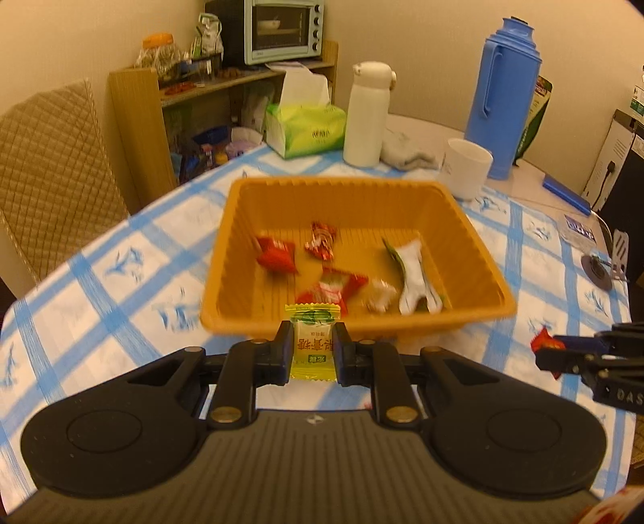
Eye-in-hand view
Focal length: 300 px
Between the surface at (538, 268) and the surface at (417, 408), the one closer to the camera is the surface at (417, 408).
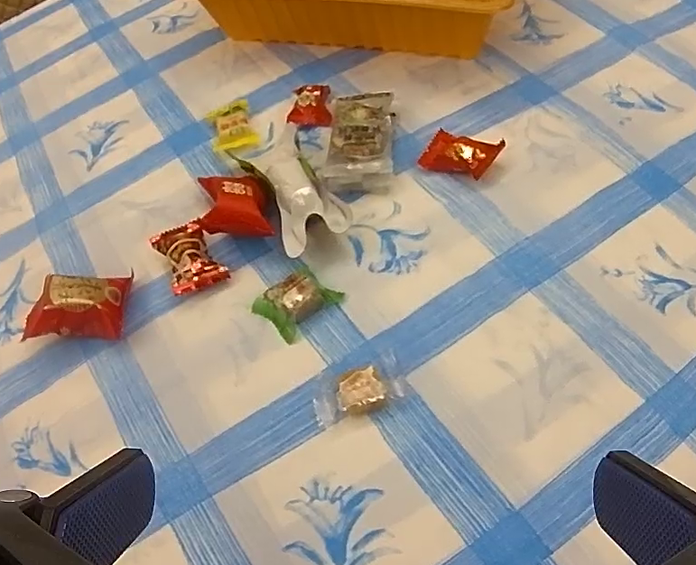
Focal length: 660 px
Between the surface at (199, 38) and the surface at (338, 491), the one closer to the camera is the surface at (338, 491).
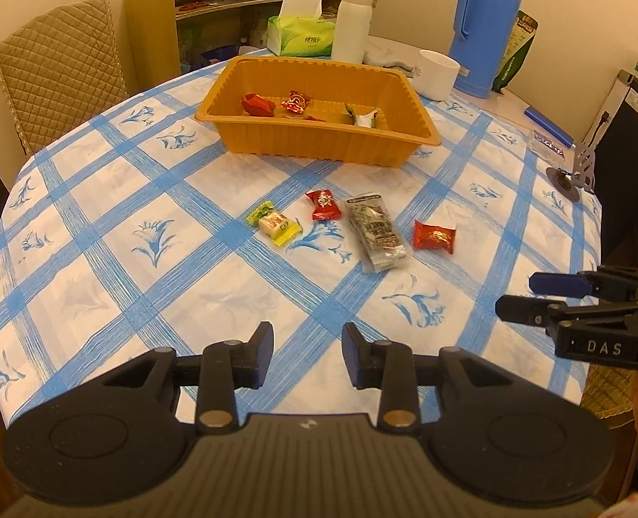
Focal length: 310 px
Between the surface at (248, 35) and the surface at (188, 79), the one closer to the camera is the surface at (188, 79).
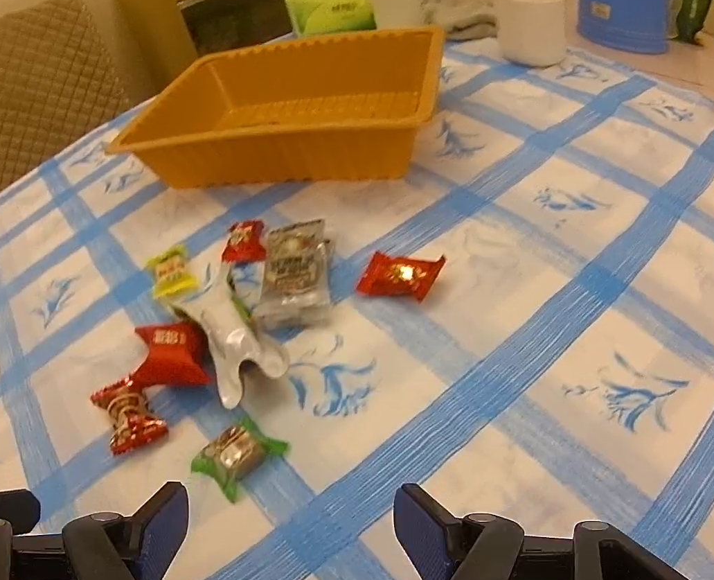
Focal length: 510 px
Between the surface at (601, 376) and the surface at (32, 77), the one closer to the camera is the surface at (601, 376).
